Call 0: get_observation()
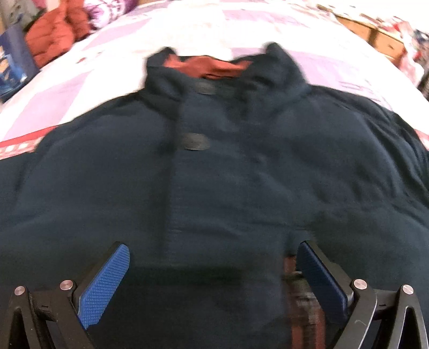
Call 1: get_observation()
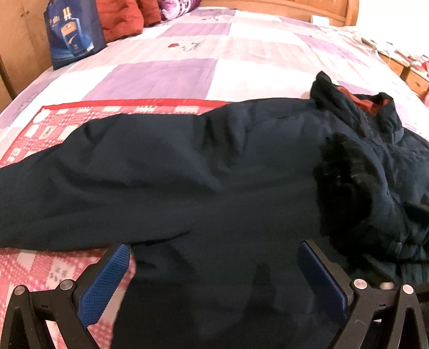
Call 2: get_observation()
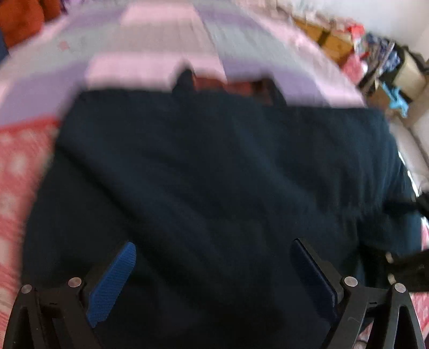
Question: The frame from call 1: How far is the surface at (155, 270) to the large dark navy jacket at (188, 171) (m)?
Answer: Roughly 0.085 m.

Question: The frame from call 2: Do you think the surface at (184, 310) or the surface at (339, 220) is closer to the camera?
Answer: The surface at (184, 310).

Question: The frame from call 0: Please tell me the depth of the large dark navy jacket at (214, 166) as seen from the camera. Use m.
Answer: Roughly 0.125 m.

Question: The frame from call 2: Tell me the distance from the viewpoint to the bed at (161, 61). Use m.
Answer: Roughly 0.286 m.

